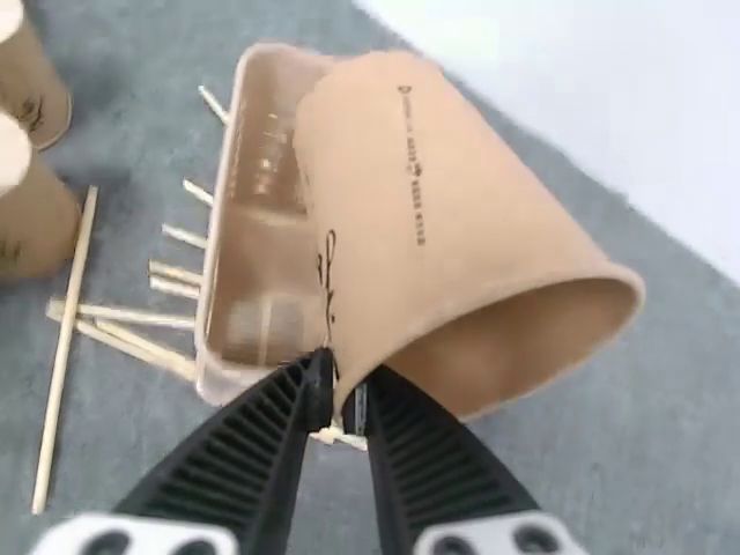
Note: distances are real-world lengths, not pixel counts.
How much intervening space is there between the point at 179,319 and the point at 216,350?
3.1 cm

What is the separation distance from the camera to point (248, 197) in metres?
0.374

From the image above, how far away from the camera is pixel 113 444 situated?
306 millimetres

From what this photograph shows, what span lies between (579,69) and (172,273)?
36.9 cm

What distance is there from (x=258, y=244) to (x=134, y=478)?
0.163 metres

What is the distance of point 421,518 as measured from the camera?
3.23 inches

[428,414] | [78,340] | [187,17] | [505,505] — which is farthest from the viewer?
[187,17]

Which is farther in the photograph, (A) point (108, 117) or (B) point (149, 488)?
(A) point (108, 117)

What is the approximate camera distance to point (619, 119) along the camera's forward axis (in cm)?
46.8

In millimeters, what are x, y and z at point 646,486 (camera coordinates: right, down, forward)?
(221, 166, 414)

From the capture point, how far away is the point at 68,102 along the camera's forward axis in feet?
1.177

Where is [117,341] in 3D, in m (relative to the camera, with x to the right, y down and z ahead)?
(-0.151, 0.041, 0.323)

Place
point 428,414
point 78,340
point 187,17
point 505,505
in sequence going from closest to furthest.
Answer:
1. point 505,505
2. point 428,414
3. point 78,340
4. point 187,17

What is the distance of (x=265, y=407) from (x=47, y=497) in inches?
10.05

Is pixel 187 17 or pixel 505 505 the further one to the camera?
pixel 187 17

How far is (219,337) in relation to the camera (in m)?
0.342

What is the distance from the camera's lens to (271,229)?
0.376m

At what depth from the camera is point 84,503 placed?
0.292 m

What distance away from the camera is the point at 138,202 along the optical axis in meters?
0.353

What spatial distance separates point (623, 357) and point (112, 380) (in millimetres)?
391

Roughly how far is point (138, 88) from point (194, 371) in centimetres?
20.7

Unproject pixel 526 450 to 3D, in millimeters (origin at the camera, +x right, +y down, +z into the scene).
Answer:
(119, 130, 391)

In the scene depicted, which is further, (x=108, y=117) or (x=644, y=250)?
(x=644, y=250)
